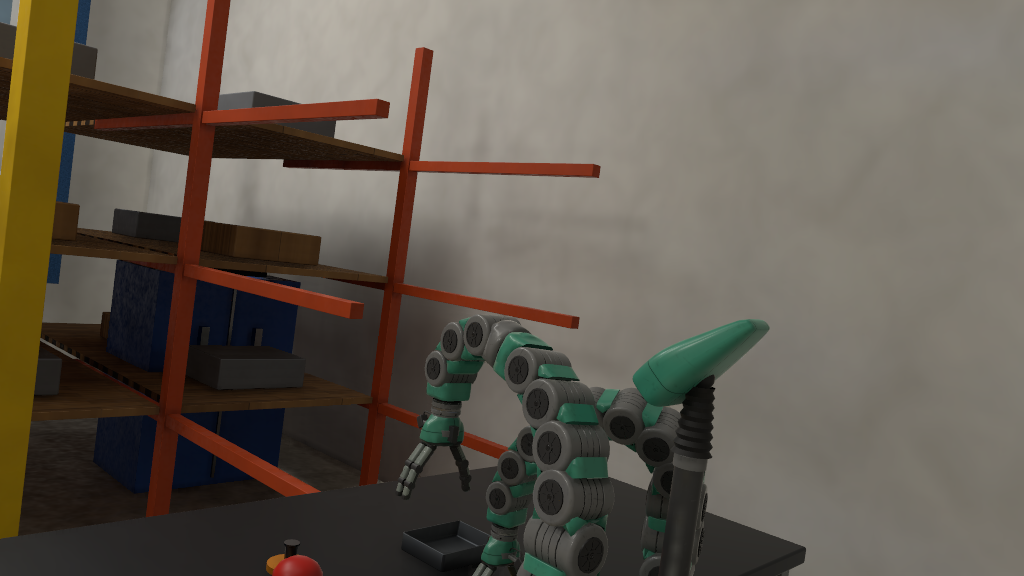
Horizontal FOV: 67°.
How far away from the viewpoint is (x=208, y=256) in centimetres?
425.4

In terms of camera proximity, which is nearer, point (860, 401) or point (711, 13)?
point (860, 401)

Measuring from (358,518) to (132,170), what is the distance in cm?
748.4

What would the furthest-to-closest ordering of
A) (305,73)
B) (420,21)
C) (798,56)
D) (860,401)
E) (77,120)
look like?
(305,73) → (420,21) → (77,120) → (798,56) → (860,401)

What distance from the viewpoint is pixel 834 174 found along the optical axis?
3.50 meters

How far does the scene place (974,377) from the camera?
3069mm

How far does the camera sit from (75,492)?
4.55 metres

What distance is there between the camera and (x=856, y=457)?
3.35 m

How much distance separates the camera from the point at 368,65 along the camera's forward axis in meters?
6.00

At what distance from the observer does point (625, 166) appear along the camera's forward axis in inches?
168.66

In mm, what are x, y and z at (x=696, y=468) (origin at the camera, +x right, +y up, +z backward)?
(314, -307, -1319)

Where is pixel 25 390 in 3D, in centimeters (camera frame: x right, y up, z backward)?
(-192.3, -40.5, -306.8)

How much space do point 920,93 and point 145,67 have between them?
7.94 meters

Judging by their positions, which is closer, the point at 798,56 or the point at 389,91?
the point at 798,56

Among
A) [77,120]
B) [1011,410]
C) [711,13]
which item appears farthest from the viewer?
[77,120]

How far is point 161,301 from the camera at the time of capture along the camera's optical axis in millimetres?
4632

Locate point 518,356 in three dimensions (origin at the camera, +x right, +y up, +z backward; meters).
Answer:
(0.011, -0.116, -1.315)

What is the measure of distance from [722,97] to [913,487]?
6.583ft

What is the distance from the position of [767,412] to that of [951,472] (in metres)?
0.79

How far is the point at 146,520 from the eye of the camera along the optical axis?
7.002 feet

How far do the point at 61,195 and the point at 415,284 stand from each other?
4468 mm

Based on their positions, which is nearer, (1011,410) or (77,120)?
(1011,410)

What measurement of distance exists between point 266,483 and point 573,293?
2036 millimetres
